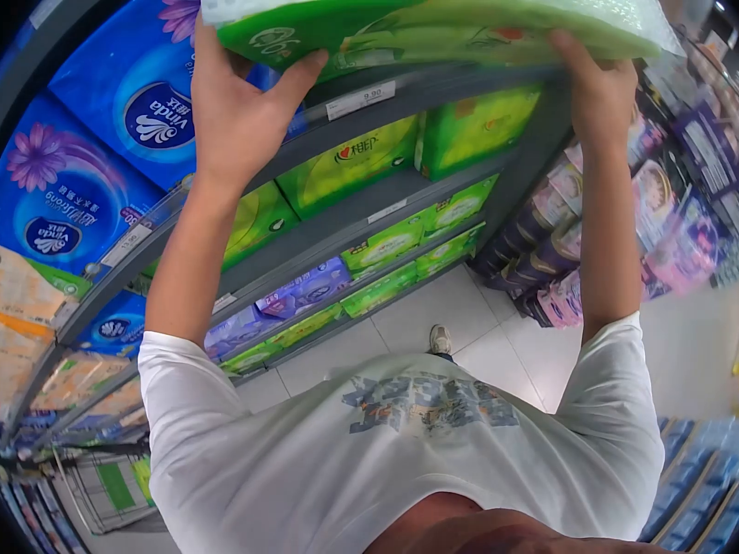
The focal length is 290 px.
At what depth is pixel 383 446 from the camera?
0.733 ft

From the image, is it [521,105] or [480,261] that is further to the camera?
[480,261]

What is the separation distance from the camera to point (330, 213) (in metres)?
0.712

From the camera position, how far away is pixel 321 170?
0.548m

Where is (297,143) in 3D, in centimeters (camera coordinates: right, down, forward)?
(-9.3, -17.2, 33.1)

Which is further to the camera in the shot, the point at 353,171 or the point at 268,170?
the point at 353,171

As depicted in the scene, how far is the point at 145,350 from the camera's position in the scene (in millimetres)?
216

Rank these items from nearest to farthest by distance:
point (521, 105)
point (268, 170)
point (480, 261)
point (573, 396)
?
1. point (573, 396)
2. point (268, 170)
3. point (521, 105)
4. point (480, 261)

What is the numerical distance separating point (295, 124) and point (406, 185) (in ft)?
1.511

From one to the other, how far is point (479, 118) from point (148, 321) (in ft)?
2.197

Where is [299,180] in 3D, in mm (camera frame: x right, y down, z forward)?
(-142, -195, 538)

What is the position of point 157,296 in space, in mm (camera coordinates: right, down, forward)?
(-191, 17, 203)

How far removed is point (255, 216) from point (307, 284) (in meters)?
0.279

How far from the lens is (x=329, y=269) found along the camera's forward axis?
77.4 centimetres

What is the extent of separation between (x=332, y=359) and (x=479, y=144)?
1.265m

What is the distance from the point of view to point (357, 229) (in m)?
0.659

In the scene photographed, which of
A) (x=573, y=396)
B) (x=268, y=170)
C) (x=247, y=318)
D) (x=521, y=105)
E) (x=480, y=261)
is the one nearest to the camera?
(x=573, y=396)

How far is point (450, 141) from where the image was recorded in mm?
553

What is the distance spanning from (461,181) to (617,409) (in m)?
0.674

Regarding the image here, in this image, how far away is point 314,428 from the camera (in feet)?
0.809

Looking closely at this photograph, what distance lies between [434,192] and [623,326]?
557mm

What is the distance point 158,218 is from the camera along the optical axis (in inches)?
11.56
